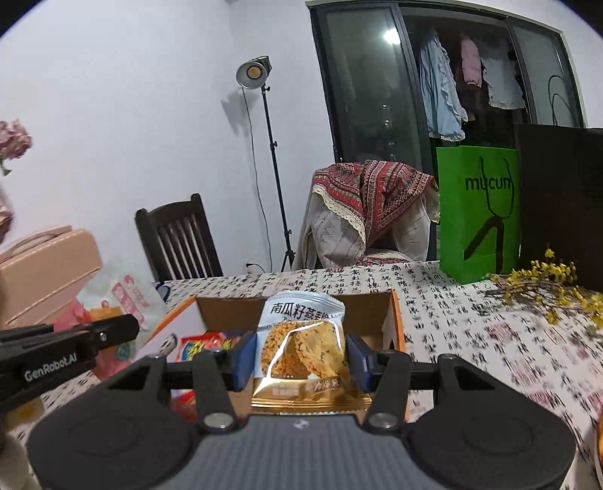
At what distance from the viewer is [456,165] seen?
0.433m

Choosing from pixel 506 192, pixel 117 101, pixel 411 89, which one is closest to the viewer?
pixel 506 192

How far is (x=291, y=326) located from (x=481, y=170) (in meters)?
0.484

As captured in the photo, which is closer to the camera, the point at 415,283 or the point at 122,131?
the point at 415,283

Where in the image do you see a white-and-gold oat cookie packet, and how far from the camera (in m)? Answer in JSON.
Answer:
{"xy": [302, 343], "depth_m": 0.132}

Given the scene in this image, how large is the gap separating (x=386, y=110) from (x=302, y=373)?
2.040 m

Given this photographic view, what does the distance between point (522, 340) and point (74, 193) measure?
105.3 centimetres

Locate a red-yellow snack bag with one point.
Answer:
[204, 345]

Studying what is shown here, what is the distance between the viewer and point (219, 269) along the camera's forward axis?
124.8 centimetres

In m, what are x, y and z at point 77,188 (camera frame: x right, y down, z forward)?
(-0.649, -0.240, 0.587)

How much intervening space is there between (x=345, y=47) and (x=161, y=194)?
5.454ft

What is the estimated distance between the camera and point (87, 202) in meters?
0.626

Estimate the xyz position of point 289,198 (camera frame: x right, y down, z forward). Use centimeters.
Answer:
(-8.4, -46.9, 174.9)

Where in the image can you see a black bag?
[562,204]

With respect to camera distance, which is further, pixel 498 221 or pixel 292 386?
pixel 498 221

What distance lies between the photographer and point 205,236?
3.907 ft

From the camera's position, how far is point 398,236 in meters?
1.188

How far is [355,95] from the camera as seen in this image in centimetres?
165.7

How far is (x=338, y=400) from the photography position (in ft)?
0.366

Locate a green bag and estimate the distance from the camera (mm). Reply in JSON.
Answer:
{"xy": [477, 211], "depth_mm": 444}

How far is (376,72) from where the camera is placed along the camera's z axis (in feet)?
5.168
